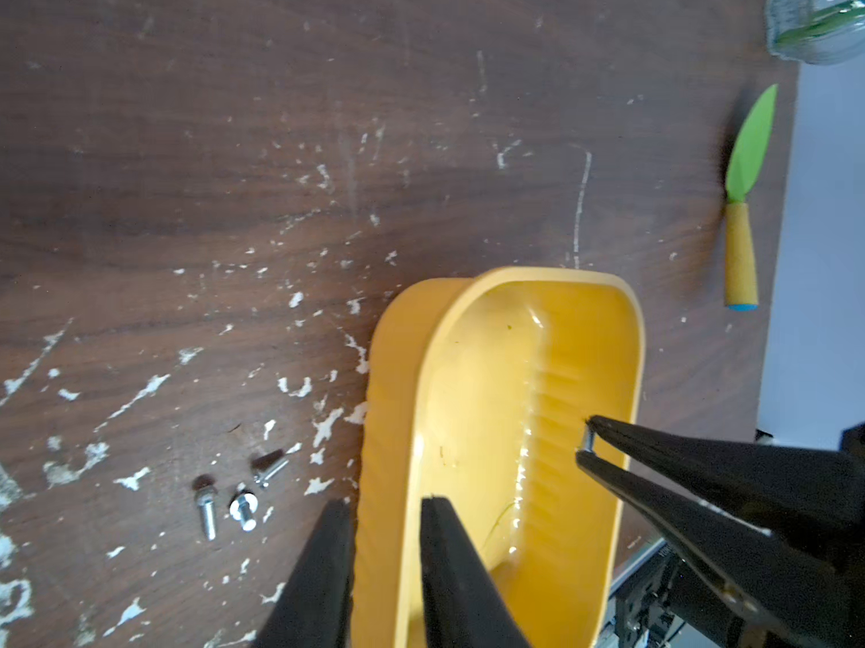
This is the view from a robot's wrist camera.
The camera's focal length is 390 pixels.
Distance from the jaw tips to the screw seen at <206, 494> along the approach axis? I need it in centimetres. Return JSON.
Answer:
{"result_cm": 5.3}
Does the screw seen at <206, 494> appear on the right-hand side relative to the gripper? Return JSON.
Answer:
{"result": false}
